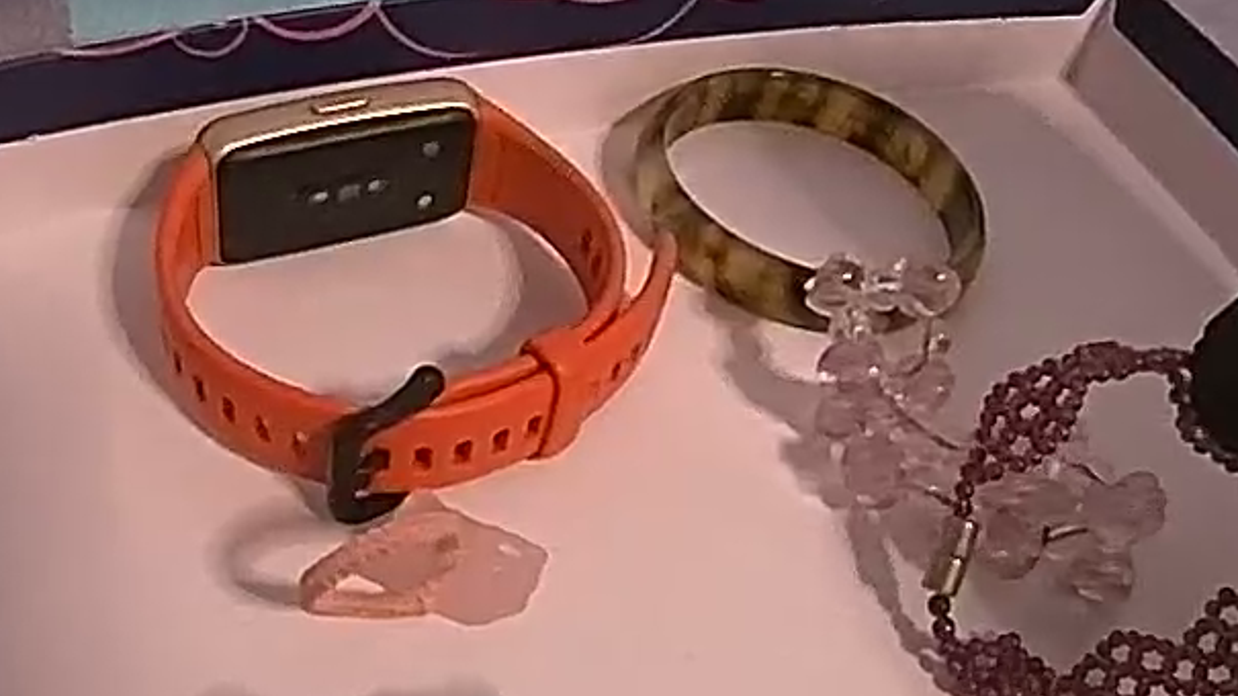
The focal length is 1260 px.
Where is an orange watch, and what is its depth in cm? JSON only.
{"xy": [289, 179], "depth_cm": 17.9}
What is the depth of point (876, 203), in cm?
21.4
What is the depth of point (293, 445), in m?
0.16
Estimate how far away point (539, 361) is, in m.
0.16
